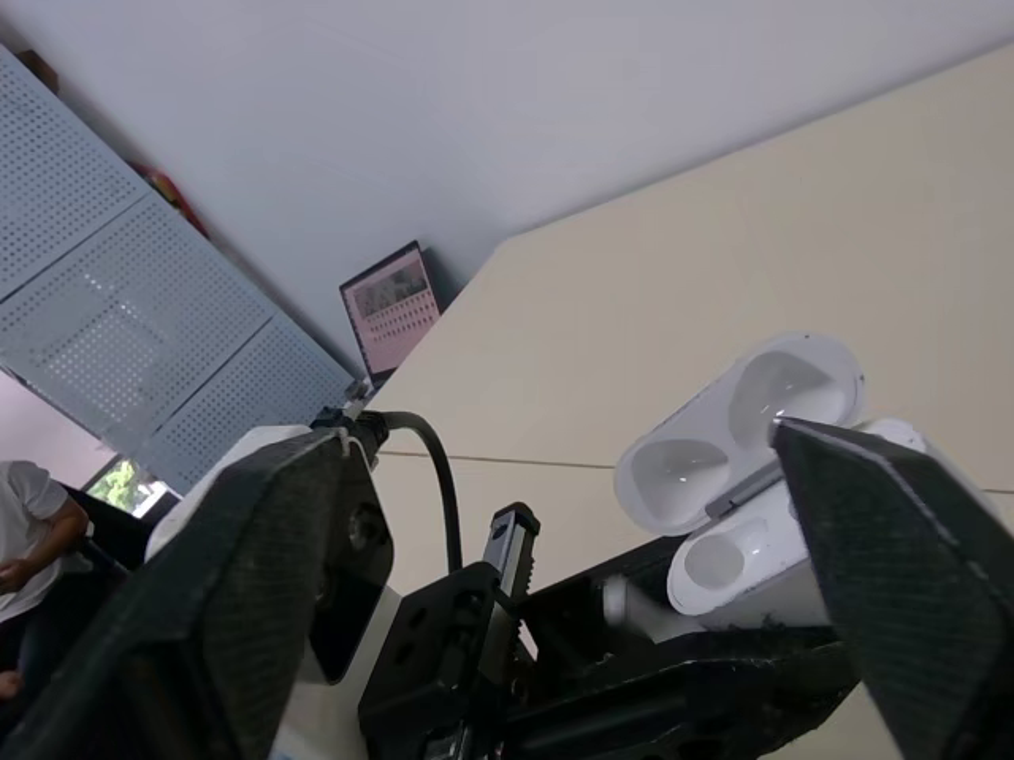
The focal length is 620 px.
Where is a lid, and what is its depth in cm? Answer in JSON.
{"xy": [804, 376], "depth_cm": 10.5}
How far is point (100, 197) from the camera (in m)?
1.227
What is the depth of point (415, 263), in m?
1.002
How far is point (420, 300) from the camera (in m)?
1.024
